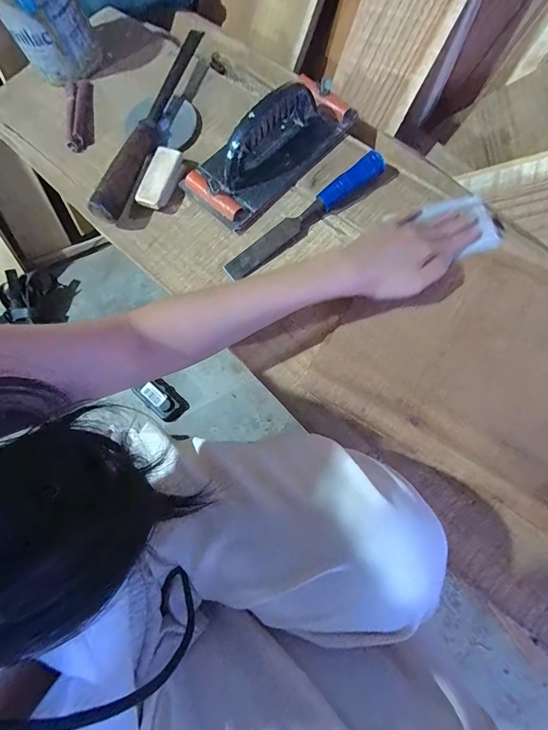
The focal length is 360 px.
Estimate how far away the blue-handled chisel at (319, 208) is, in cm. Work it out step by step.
Opposite edges: (232, 279), (383, 159)
Real size ≈ 22.6 cm
Apparent size = √((383 − 232)² + (279 − 159)²) = 193 px
Distance = focal length × real size ÷ apparent size = 360 × 22.6 ÷ 193 = 42.2 cm
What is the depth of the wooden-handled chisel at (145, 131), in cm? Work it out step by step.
Opposite edges: (203, 33), (100, 218)
Real size ≈ 27.0 cm
Apparent size = √((203 − 100)² + (218 − 33)²) = 212 px
Distance = focal length × real size ÷ apparent size = 360 × 27.0 ÷ 212 = 45.8 cm
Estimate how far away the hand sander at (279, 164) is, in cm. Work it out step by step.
Opposite edges: (331, 94), (211, 214)
Real size ≈ 20.2 cm
Apparent size = √((331 − 211)² + (214 − 94)²) = 170 px
Distance = focal length × real size ÷ apparent size = 360 × 20.2 ÷ 170 = 42.8 cm
